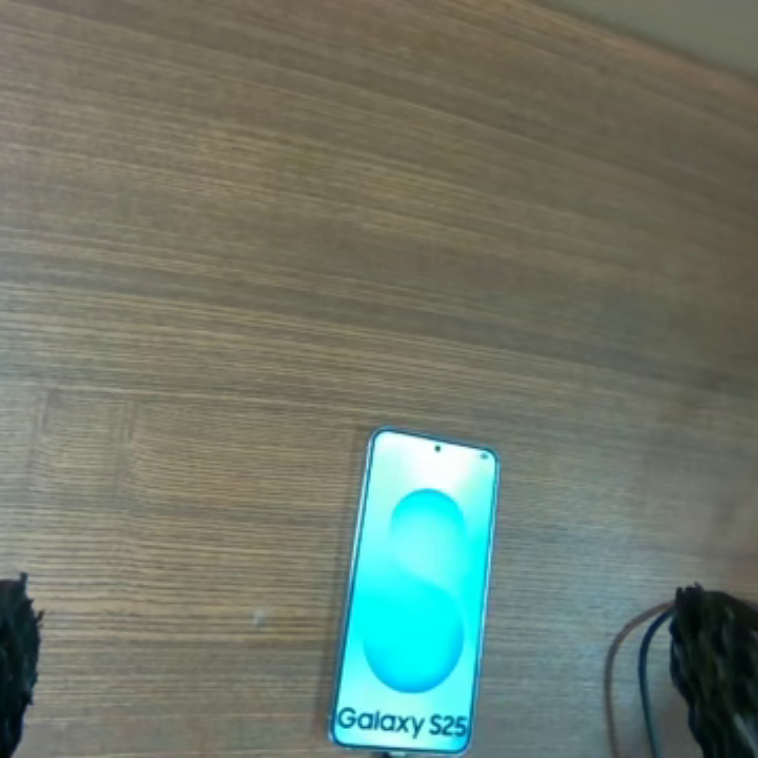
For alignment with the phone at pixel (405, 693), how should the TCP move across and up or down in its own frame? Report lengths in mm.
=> Move the gripper 18 mm to the right and 196 mm down.
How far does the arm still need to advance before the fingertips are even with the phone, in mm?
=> That'd be 148 mm.
